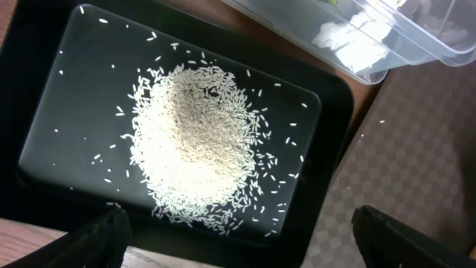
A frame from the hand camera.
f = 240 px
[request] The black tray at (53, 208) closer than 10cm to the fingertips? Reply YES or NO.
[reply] NO
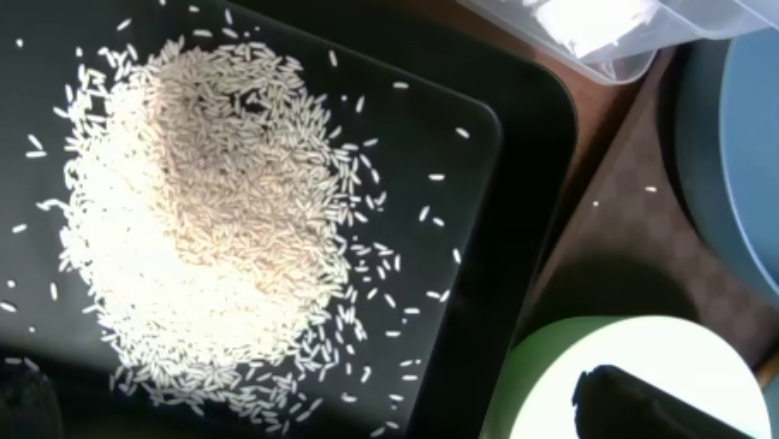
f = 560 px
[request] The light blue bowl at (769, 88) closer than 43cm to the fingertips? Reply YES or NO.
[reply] YES
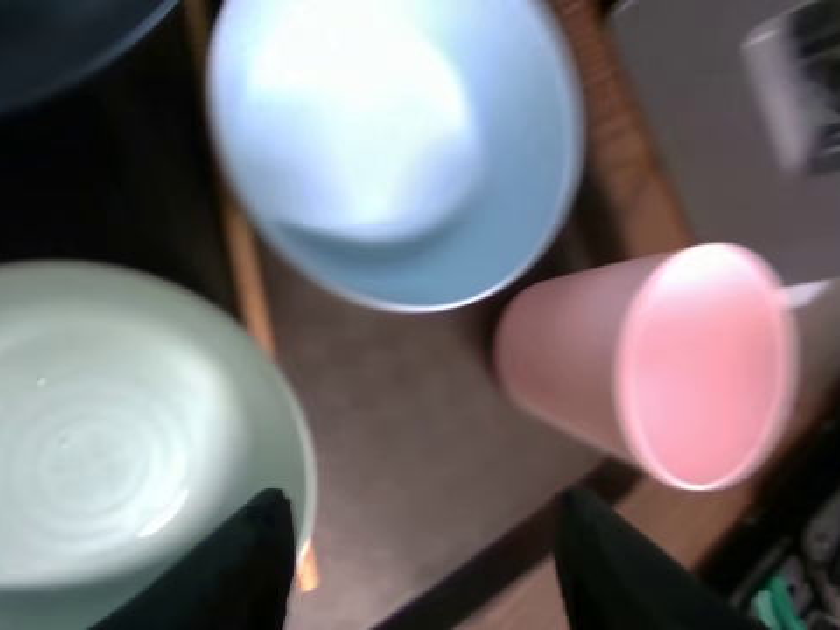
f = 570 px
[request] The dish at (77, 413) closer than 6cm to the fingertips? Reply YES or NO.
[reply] NO
